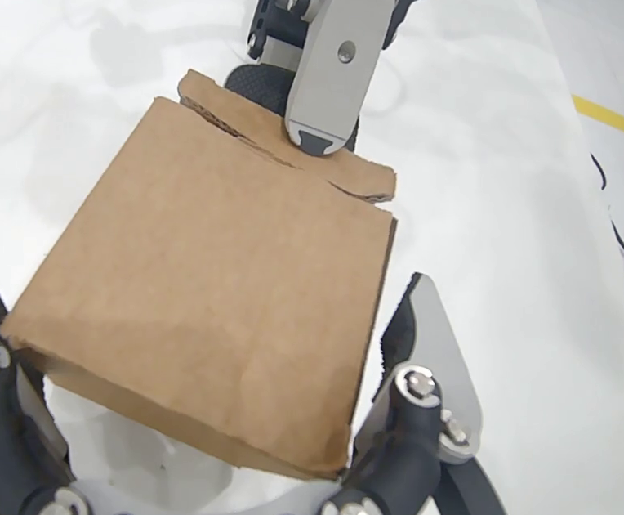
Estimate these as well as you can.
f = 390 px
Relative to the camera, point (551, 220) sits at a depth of 31.2 centimeters.
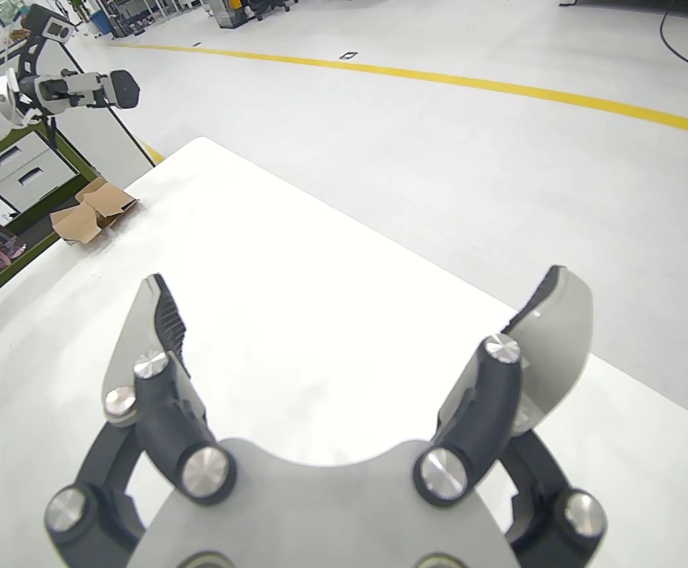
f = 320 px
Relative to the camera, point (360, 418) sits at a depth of 31.6 centimeters.
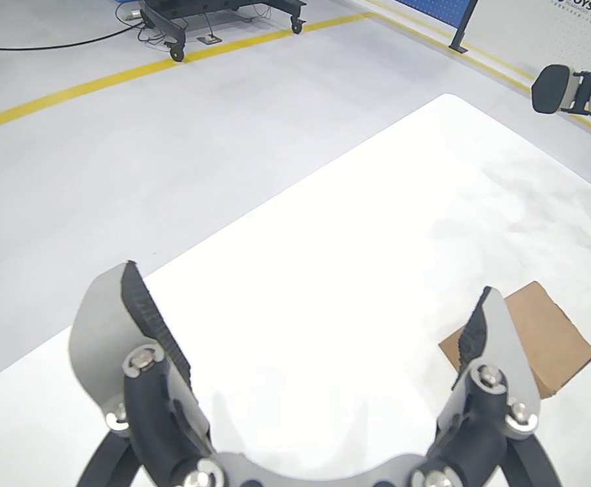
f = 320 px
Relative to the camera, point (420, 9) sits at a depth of 277.2 centimeters.
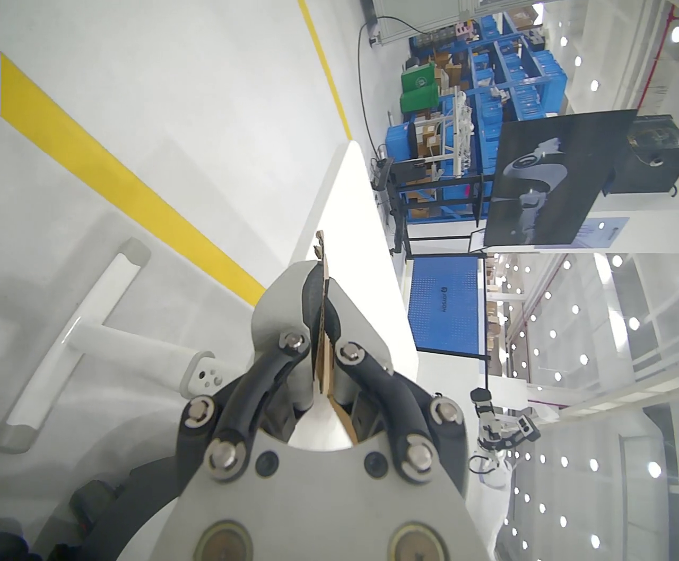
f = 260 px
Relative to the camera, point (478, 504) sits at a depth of 65.0 centimeters.
